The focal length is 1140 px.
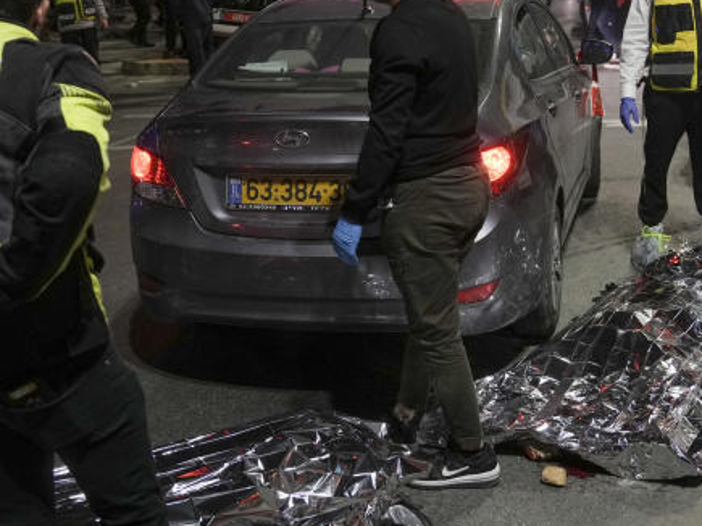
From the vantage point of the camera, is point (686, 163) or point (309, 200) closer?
point (309, 200)

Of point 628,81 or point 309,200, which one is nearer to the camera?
point 309,200

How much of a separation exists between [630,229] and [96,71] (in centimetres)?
539

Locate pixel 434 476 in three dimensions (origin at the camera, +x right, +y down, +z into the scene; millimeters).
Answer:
(314, 794, 4240)

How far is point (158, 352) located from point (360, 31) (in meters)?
1.89

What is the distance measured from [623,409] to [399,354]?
135 centimetres

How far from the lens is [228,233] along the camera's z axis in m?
4.86

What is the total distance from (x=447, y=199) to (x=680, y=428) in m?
1.38

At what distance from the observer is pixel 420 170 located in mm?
3886

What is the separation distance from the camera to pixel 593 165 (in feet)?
24.8

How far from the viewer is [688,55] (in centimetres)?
630

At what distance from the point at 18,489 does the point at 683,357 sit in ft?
9.31

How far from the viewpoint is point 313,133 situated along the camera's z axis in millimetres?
4695

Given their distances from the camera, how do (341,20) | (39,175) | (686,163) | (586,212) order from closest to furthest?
1. (39,175)
2. (341,20)
3. (586,212)
4. (686,163)

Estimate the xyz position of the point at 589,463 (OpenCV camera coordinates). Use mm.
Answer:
(917, 773, 4322)

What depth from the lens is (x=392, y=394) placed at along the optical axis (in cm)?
508

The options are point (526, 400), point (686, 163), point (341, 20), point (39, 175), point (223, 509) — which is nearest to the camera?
point (39, 175)

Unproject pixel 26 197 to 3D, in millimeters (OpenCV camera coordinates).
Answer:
(-709, -145, 2609)

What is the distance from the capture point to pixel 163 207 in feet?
16.5

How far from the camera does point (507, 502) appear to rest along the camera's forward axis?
414 cm

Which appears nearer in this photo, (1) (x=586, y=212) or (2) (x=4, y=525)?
(2) (x=4, y=525)

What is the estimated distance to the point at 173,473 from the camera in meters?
4.17

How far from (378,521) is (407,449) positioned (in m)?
0.62
